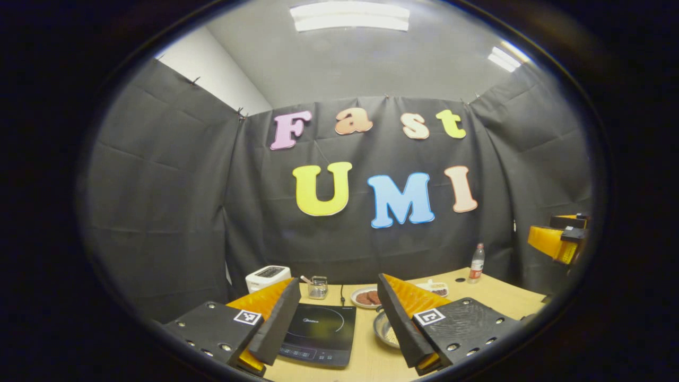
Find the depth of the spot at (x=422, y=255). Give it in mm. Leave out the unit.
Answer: 835
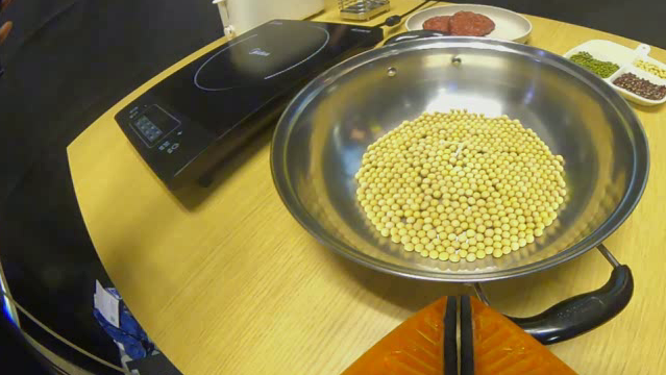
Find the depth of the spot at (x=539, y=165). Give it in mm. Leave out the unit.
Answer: 230
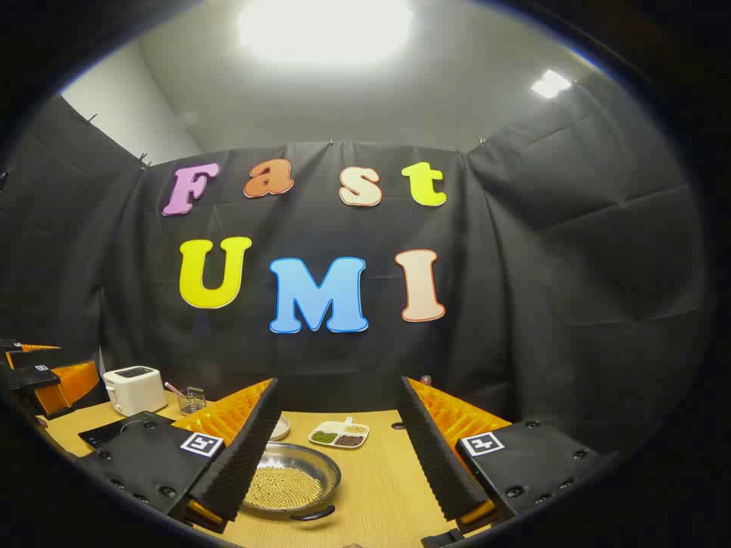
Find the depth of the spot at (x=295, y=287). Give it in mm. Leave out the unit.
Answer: 881
